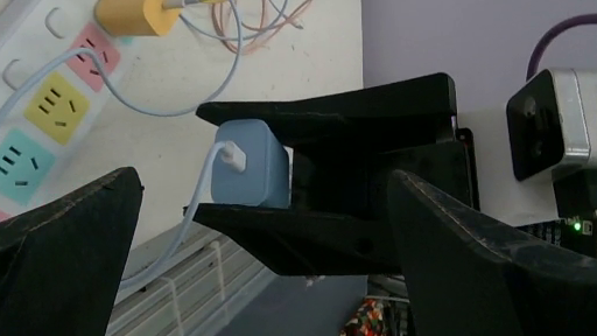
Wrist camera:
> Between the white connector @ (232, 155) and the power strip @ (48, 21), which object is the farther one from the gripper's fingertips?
power strip
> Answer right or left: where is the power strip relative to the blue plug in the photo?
left
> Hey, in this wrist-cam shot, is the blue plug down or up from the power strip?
down
